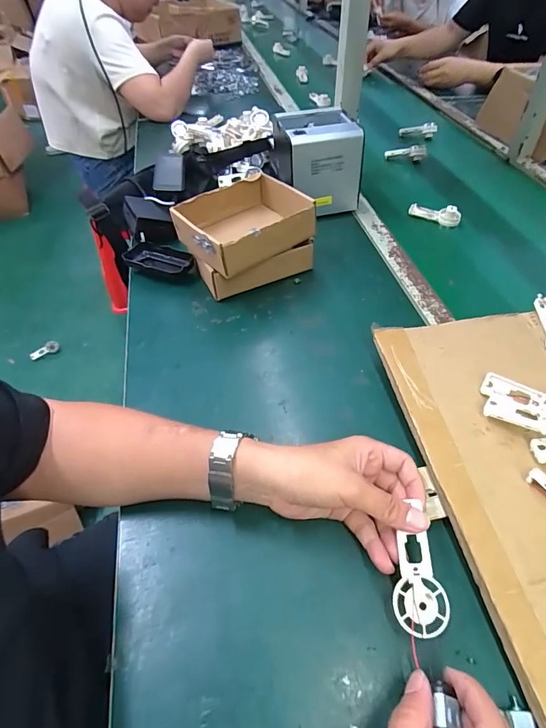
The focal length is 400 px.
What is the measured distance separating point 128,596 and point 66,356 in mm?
1324

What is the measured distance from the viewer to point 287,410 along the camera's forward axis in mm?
470

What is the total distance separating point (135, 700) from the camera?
12.89 inches

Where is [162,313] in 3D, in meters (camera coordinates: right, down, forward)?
(-0.156, -0.076, 0.584)

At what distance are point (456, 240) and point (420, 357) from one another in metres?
0.377

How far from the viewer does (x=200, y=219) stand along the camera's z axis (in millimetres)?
610

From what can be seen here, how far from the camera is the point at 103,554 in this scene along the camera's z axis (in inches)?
21.64

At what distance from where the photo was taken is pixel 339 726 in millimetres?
304

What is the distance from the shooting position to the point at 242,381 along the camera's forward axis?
19.57 inches

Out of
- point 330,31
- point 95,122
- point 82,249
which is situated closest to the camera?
point 95,122

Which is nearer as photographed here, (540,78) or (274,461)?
(274,461)

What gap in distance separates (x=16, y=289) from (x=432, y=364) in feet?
6.024

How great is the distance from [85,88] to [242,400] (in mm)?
1091

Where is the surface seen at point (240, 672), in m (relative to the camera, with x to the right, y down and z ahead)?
(-0.023, 0.234, 0.332)

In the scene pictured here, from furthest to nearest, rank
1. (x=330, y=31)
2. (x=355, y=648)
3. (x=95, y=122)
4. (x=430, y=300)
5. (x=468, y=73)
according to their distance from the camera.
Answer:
1. (x=330, y=31)
2. (x=468, y=73)
3. (x=95, y=122)
4. (x=430, y=300)
5. (x=355, y=648)

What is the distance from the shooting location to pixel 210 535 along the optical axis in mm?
397

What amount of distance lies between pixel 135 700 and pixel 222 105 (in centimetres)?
135.7

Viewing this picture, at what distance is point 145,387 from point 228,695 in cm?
30.3

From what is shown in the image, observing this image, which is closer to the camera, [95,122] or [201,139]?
[201,139]

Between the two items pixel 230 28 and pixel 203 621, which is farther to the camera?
pixel 230 28

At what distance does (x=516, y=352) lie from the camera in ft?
1.501

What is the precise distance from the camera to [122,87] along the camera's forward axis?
38.90 inches

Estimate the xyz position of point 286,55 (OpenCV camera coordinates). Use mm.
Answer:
(60, -1314, 1585)
